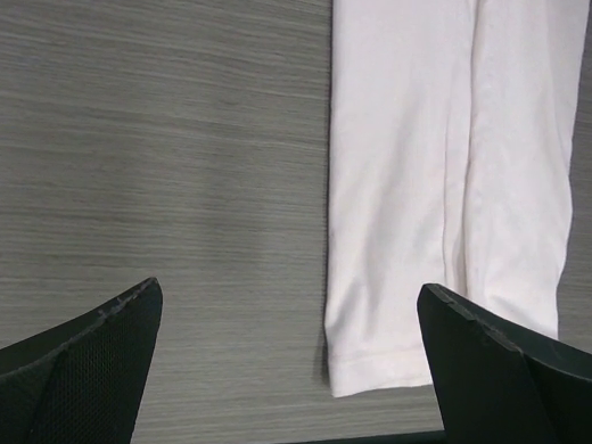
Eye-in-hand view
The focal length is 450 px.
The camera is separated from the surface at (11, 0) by twenty-seven centimetres.
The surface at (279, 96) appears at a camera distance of thirty-two centimetres.
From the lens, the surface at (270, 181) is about thirty-two centimetres away.
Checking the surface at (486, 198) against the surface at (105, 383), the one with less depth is the surface at (105, 383).
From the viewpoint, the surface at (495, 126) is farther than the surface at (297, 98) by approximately five centimetres.
